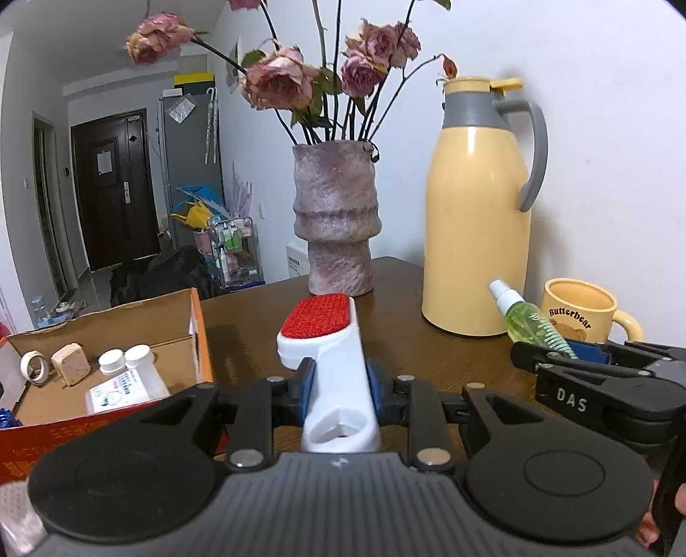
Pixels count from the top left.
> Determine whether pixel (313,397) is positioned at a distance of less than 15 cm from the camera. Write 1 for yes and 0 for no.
1
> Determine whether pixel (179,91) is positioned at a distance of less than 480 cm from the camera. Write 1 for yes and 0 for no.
1
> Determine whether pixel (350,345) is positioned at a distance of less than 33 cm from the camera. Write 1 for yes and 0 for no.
1
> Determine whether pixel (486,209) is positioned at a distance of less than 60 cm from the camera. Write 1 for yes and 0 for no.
1
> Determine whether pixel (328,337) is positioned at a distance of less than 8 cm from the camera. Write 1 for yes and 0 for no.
0
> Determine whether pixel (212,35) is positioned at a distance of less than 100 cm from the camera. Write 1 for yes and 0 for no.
0
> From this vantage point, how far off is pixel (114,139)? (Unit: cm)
323.0 cm
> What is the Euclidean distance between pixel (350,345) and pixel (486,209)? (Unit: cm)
25.0 cm
